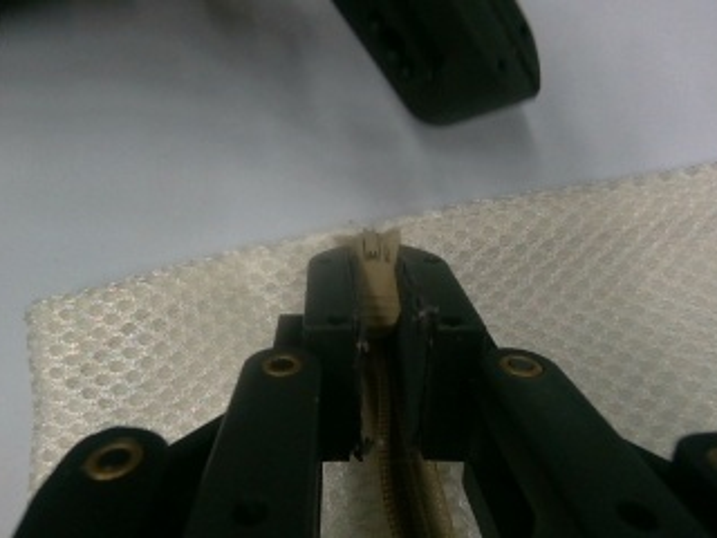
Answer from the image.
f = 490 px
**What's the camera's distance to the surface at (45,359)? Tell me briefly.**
Roughly 11.1 cm from the viewpoint.

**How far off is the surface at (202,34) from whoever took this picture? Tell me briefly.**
About 15.1 cm from the camera.

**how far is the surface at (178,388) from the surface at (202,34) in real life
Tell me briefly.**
Around 11.1 cm, point to point.

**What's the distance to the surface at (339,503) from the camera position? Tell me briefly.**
Looks like 9.0 cm.

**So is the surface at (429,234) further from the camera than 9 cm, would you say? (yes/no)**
Yes

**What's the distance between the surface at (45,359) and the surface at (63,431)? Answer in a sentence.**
It comes to 1.8 cm.

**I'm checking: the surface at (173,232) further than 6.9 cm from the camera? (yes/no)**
Yes

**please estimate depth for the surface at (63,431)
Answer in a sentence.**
I'd estimate 10.7 cm.

